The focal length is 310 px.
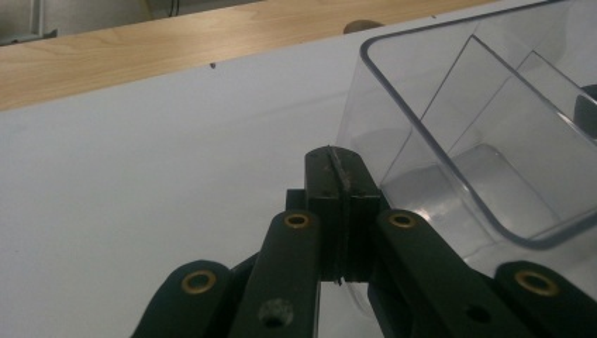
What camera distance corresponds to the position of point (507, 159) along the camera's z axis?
0.196 metres

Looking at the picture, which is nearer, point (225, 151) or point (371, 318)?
point (371, 318)

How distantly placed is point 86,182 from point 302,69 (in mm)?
156

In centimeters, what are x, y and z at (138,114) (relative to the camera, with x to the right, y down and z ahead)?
(-10.2, -3.5, 19.5)

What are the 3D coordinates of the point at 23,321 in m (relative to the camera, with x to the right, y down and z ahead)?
(-0.117, 0.065, 0.130)

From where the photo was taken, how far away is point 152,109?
0.198 m

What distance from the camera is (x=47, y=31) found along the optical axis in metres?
1.283

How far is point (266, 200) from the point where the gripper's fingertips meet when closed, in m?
0.064

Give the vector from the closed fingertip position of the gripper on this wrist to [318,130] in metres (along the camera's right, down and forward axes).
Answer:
(0.003, -0.027, 0.085)

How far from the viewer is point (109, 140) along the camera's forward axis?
18.3 centimetres

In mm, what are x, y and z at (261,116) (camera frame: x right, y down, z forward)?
(-24, -35, 200)

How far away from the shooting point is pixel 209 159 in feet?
0.589

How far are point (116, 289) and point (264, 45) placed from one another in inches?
8.54

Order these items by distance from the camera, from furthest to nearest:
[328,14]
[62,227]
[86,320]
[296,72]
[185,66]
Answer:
[328,14], [185,66], [296,72], [62,227], [86,320]

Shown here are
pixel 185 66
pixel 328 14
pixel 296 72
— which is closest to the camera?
pixel 296 72

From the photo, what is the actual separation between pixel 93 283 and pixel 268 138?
11.6cm

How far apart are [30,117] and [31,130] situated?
0.036 ft

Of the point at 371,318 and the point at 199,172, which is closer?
the point at 371,318

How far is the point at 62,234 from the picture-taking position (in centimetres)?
15.0

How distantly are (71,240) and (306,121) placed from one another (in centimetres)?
14.4

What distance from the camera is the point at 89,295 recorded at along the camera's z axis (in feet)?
0.448

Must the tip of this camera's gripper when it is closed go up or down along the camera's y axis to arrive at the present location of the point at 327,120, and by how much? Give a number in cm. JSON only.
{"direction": "up", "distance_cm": 3.4}

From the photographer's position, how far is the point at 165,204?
0.162m

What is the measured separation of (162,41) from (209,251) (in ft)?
0.663

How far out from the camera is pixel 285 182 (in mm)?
174

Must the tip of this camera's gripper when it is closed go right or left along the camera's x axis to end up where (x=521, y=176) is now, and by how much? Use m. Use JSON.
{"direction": "right", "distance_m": 0.129}

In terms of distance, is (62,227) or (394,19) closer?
(62,227)
